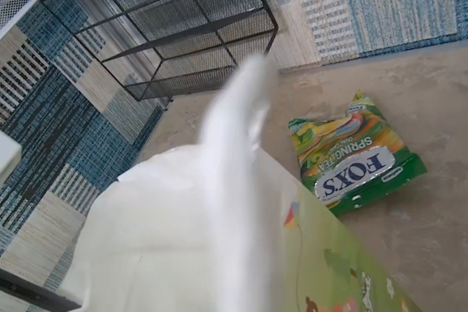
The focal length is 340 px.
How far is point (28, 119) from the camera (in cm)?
71.0
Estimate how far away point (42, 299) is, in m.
0.205
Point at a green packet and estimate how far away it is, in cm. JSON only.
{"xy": [356, 160], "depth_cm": 40.3}
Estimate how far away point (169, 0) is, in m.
0.652
